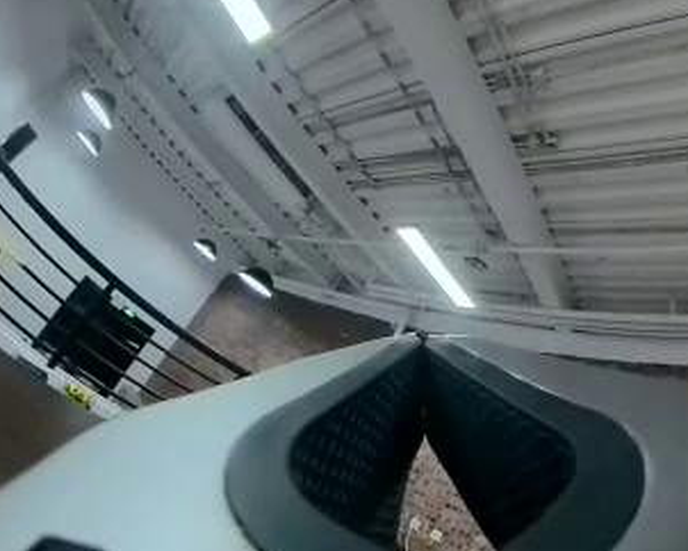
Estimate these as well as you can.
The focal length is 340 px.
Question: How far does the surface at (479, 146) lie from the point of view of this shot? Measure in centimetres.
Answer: The depth is 179 cm.

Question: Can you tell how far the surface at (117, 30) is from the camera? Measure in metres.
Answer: 3.34 m or so.

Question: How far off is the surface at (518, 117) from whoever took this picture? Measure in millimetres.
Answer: The depth is 1820 mm.

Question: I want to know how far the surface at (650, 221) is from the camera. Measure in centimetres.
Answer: I'd say 193 cm.

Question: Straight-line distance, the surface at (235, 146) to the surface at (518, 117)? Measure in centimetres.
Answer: Best guess: 287 cm.

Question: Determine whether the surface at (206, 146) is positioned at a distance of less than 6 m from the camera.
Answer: Yep

